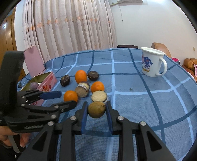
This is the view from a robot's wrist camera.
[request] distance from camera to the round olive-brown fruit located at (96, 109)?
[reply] 10.3 centimeters
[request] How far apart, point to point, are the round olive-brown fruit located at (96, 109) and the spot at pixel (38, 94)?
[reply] 13.7 centimeters
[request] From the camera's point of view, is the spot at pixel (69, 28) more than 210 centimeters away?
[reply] no
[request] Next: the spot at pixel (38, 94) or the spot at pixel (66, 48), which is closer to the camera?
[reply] the spot at pixel (38, 94)
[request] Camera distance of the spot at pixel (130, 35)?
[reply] 183.9 centimeters
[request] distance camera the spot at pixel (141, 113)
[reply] 12.8 centimeters
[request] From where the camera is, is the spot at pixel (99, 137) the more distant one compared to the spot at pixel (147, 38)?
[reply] no
